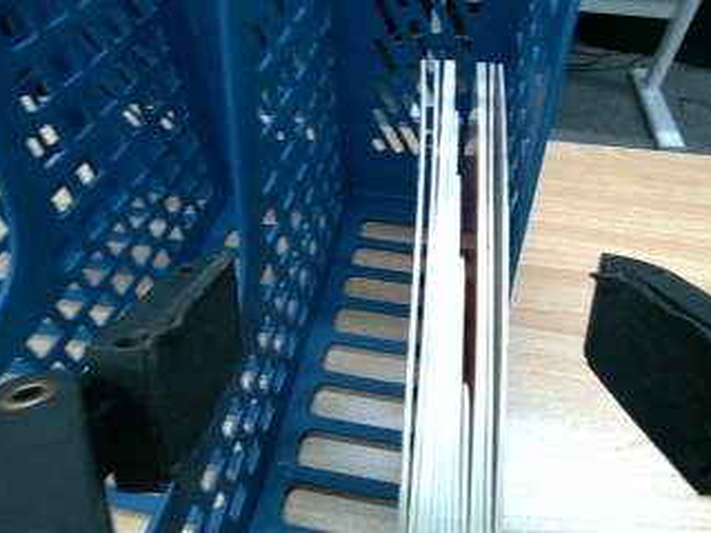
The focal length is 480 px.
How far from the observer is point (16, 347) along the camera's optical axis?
0.578 ft

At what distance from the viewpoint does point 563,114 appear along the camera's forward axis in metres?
1.49

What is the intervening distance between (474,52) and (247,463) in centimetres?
20.7

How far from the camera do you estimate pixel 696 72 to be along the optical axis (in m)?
1.63

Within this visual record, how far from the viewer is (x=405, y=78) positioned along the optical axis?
0.798 feet

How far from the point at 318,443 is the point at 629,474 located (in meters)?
0.14

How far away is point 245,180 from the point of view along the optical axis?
146 mm

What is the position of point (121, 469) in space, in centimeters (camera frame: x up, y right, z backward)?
(-2.9, -3.4, -7.1)

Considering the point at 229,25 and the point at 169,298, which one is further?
the point at 229,25

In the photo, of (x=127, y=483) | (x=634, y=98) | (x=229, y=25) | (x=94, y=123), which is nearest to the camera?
(x=127, y=483)

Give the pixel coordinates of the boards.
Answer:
[458, 334]

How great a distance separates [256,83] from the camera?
0.14 metres

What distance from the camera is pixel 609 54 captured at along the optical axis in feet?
5.66

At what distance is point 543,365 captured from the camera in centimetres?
24.3

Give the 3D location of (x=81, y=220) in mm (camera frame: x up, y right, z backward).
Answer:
(18, -110, -198)

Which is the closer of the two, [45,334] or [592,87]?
[45,334]

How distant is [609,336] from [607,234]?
0.792ft

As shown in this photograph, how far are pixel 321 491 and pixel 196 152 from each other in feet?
0.63
